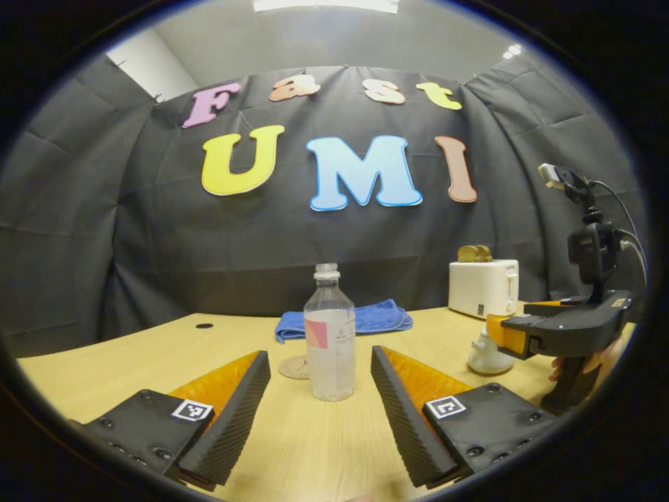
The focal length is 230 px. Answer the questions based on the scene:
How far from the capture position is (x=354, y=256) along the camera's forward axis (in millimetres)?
690

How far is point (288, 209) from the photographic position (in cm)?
69.4

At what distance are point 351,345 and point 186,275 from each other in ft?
2.36

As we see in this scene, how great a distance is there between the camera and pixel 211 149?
712 mm

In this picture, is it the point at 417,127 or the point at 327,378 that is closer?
the point at 327,378

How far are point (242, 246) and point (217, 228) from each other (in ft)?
0.41

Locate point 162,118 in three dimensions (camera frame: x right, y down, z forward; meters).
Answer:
(-0.922, -0.864, 0.735)

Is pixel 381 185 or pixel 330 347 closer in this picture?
pixel 330 347

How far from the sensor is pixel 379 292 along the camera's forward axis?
692mm

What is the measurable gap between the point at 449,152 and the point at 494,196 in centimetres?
27.9

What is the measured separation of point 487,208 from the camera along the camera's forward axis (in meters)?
0.74

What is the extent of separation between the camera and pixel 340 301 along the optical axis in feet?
0.82

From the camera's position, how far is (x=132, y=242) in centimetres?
67.2

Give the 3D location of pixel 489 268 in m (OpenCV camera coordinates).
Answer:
(0.394, 0.047, 0.463)

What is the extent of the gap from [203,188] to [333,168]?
489 millimetres

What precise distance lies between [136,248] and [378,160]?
1.05 meters

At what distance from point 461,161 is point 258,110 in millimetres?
887

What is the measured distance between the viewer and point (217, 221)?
69.6 centimetres

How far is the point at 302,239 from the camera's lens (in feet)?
2.26

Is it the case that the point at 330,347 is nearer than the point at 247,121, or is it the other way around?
the point at 330,347

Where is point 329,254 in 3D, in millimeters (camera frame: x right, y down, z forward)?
(-16, 11, 687)
